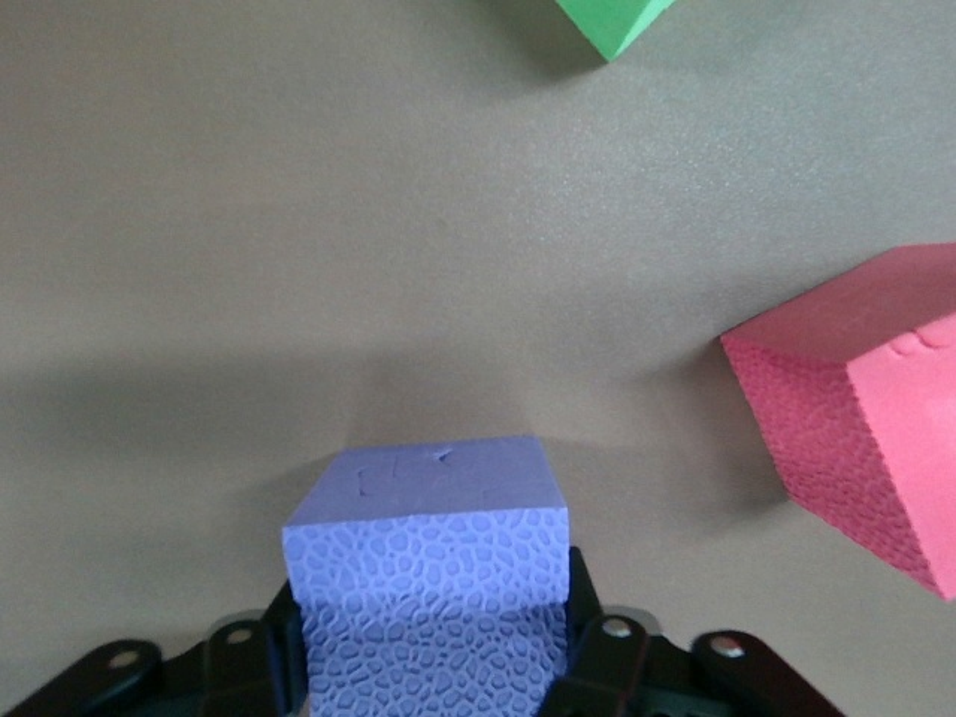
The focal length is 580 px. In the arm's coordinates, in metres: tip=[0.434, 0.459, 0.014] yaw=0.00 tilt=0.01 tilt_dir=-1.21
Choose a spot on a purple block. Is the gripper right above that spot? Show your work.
Purple block: pixel (426, 551)
Spot straight below the gripper: (443, 571)
Gap right in the image ≈ -0.001 m
Gap up in the image ≈ 0.026 m
Image right, in the arm's axes = (cos(yaw), sin(yaw)) = (cos(0.00), sin(0.00)) = (1.000, 0.000)
Image up, in the arm's axes = (-sin(yaw), cos(yaw)) = (0.000, 1.000)
Move = gap right × image right + gap up × image up = -0.001 × (1.000, 0.000) + 0.026 × (0.000, 1.000) = (-0.001, 0.026) m
New position = tip + move = (0.434, 0.459) + (-0.001, 0.026) = (0.433, 0.485) m
Distance to move = √((-0.001)² + 0.026²) = 0.026 m
Lined up (within 0.02 m)? 0.026 ≥ 0.02, so no
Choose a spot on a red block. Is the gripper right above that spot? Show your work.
Red block: pixel (844, 369)
Spot straight below the gripper: (443, 571)
Gap right in the image ≈ 0.086 m
Gap up in the image ≈ 0.062 m
Image right, in the arm's axes = (cos(yaw), sin(yaw)) = (cos(0.00), sin(0.00)) = (1.000, 0.000)
Image up, in the arm's axes = (-sin(yaw), cos(yaw)) = (0.000, 1.000)
Move = gap right × image right + gap up × image up = 0.086 × (1.000, 0.000) + 0.062 × (0.000, 1.000) = (0.086, 0.062) m
New position = tip + move = (0.434, 0.459) + (0.086, 0.062) = (0.520, 0.521) m
Distance to move = √(0.086² + 0.062²) = 0.106 m
Lined up (within 0.02 m)? 0.106 ≥ 0.02, so no
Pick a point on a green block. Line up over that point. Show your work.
Green block: pixel (608, 23)
Spot straight below the gripper: (443, 571)
Gap right in the image ≈ 0.046 m
Gap up in the image ≈ 0.147 m
Image right, in the arm's axes = (cos(yaw), sin(yaw)) = (cos(0.00), sin(0.00)) = (1.000, 0.000)
Image up, in the arm's axes = (-sin(yaw), cos(yaw)) = (0.000, 1.000)
Move = gap right × image right + gap up × image up = 0.046 × (1.000, 0.000) + 0.147 × (0.000, 1.000) = (0.046, 0.147) m
New position = tip + move = (0.434, 0.459) + (0.046, 0.147) = (0.480, 0.606) m
Distance to move = √(0.046² + 0.147²) = 0.154 m
Lined up before the move (within 0.02 m)? 0.154 ≥ 0.02, so no
